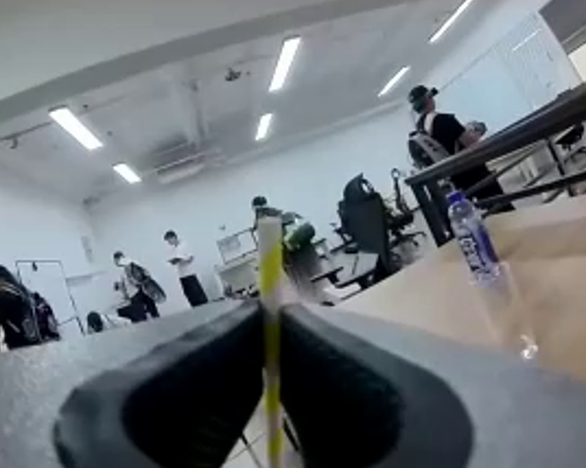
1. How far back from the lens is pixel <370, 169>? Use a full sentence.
Pixel <370, 169> appears at a camera distance of 243.2 in.
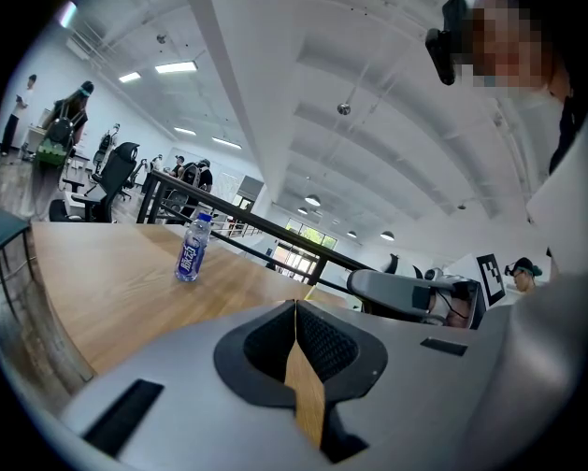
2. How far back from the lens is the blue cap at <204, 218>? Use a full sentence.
The blue cap at <204, 218> appears at a camera distance of 14.3 in.
